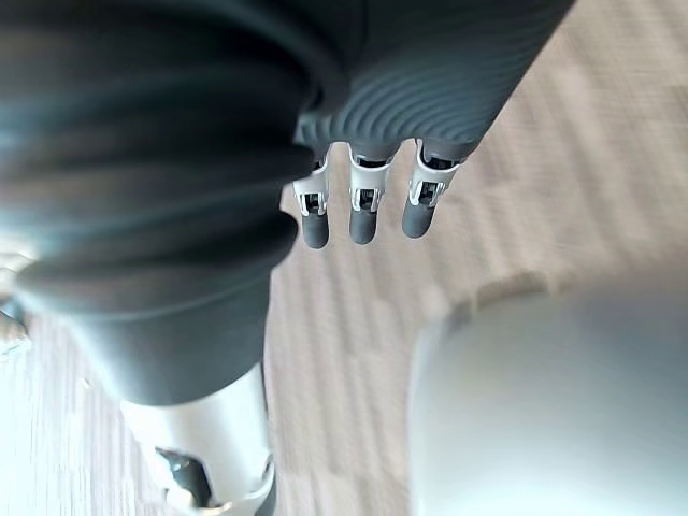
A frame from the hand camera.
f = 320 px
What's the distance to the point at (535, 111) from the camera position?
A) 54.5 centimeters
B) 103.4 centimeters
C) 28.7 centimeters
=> A
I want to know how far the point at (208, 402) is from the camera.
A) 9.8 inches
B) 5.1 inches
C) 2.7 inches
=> C
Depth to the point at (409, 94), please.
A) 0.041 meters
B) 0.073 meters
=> B
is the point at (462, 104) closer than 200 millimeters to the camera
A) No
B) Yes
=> B
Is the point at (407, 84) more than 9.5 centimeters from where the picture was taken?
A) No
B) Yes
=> A
